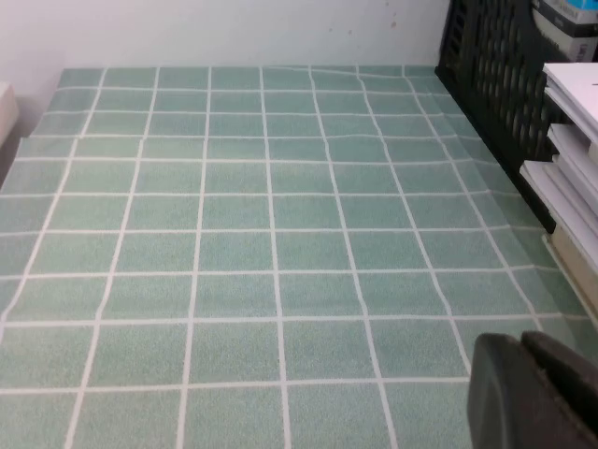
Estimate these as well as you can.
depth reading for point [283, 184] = 431 mm
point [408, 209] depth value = 415 mm
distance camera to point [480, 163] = 468 mm
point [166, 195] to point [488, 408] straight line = 353 mm
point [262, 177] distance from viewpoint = 437 mm
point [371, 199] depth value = 421 mm
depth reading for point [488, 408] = 87 mm
